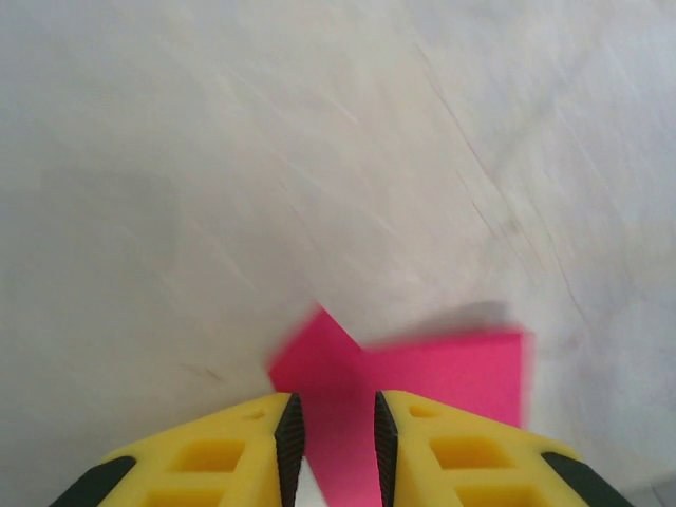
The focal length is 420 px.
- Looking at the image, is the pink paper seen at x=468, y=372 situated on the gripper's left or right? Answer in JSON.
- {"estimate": "right"}
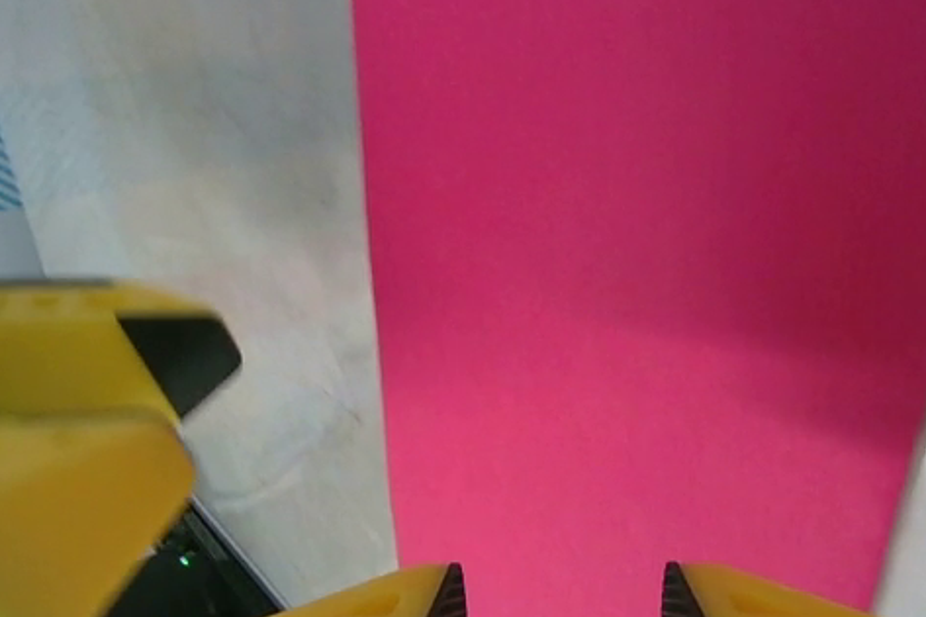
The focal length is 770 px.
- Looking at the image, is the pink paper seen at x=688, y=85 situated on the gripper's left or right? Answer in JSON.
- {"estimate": "right"}
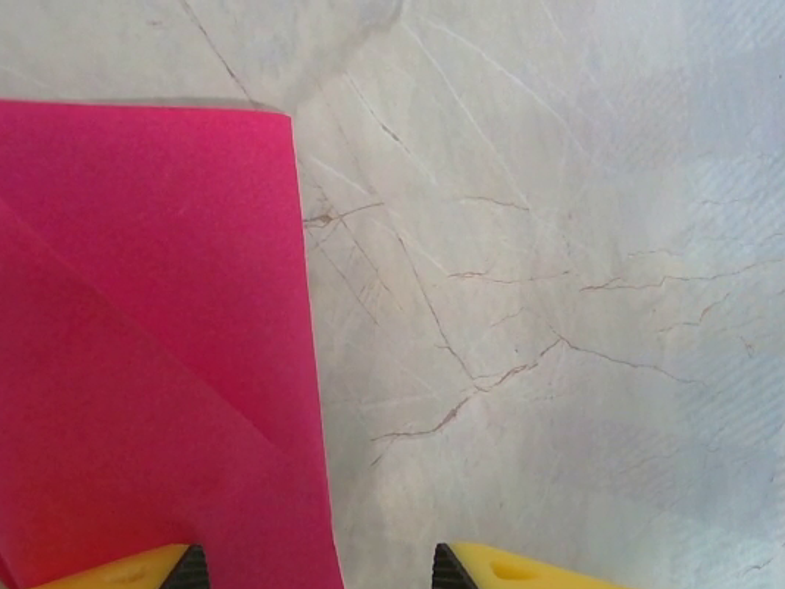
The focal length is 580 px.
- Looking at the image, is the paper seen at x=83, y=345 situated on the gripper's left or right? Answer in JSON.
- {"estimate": "left"}
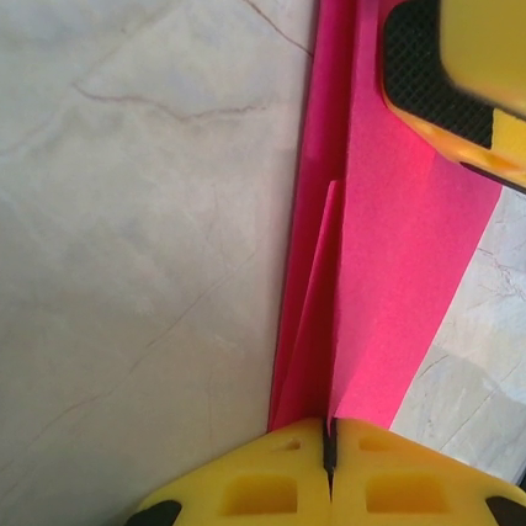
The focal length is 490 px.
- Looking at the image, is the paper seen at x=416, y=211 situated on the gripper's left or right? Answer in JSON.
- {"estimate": "right"}
